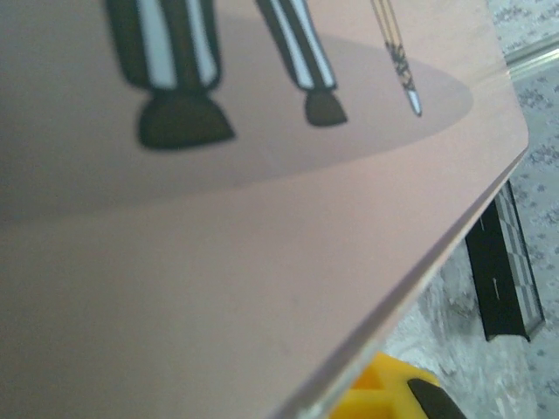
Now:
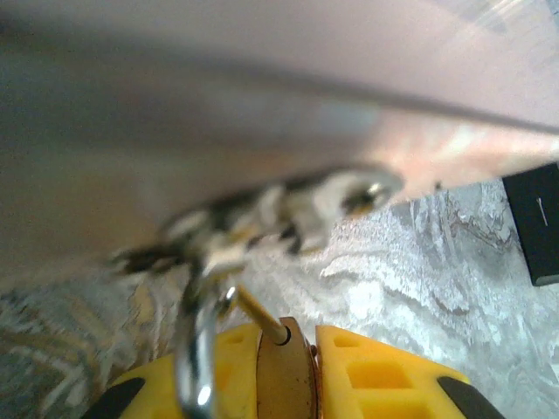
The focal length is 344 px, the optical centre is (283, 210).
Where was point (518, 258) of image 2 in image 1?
[478, 322]
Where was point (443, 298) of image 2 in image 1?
[444, 365]
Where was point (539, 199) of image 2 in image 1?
[494, 278]
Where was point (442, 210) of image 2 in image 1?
[442, 300]
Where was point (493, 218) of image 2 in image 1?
[465, 295]
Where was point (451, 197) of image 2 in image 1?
[445, 287]
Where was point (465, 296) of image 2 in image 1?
[454, 361]
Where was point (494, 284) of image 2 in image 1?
[467, 346]
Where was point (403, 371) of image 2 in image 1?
on the gripper
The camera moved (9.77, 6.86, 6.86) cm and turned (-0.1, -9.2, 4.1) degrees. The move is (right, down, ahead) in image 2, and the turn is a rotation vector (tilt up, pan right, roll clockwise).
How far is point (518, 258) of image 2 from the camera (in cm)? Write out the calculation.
In image 1: (478, 322)
Lens distortion: small
With the camera's turn undone = (478, 322) rotated by (0.1, 9.2, -4.1) degrees = (568, 316)
Parallax in y = 316 - 258 = 58 px
Pixels from centre = 316 - 210 = 106 px
Depth = (focal length * move down - pixels from centre * move ahead) / parallax = (344 * 6.86 - 106 * 6.86) / 58 = (2359.84 - 727.16) / 58 = 1632.68 / 58 = 28.1 cm
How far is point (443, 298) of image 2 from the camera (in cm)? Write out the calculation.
In image 1: (444, 365)
Lens distortion: small
With the camera's turn undone = (444, 365) rotated by (0.1, 9.2, -4.1) degrees = (530, 364)
Parallax in x = 530 - 443 = 87 px
Pixels from centre = 530 - 283 = 247 px
Depth = (focal length * move right - pixels from centre * move ahead) / parallax = (344 * 9.77 - 247 * 6.86) / 87 = (3360.88 - 1694.42) / 87 = 1666.46 / 87 = 19.2 cm
